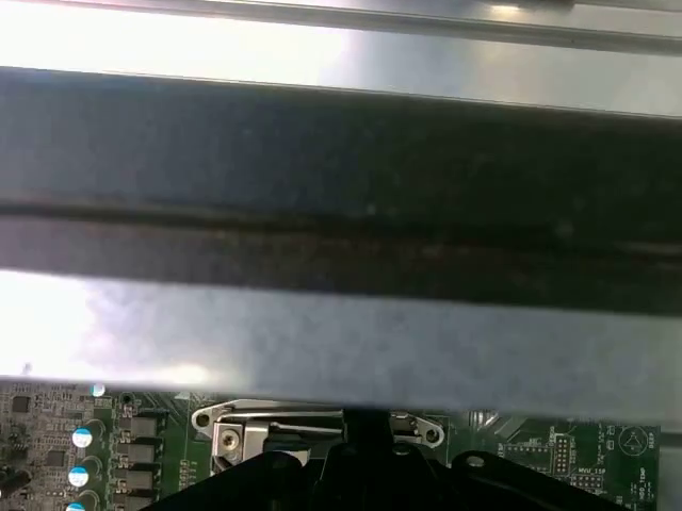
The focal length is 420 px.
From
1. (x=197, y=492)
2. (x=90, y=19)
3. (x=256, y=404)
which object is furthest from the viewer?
(x=90, y=19)

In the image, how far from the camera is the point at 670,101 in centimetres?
20.5

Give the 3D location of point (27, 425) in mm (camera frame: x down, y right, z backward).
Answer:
(67, -127, -170)

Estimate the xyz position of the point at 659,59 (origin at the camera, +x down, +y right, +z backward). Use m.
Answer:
(-0.099, 0.158, -0.206)

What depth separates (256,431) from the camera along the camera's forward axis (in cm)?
16.6

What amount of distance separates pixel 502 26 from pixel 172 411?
233 mm

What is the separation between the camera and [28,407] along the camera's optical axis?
0.170 m

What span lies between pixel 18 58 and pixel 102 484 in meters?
0.199

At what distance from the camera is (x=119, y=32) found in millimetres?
201

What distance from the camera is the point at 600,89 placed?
0.674 ft

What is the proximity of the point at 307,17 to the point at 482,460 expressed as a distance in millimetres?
202

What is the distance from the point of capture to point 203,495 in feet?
0.289

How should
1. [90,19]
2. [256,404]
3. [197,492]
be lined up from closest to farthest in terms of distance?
[197,492] < [256,404] < [90,19]

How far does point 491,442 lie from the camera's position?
6.82 inches

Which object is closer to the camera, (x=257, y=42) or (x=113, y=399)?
(x=113, y=399)

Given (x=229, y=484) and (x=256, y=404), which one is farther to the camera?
(x=256, y=404)

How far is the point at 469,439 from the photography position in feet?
0.568

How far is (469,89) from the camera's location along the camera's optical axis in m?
0.205

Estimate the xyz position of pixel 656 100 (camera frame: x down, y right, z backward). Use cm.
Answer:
(-7.8, 15.6, -20.5)

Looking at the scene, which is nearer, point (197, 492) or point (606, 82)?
point (197, 492)

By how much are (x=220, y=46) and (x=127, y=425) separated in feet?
0.577

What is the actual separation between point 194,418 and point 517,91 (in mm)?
210
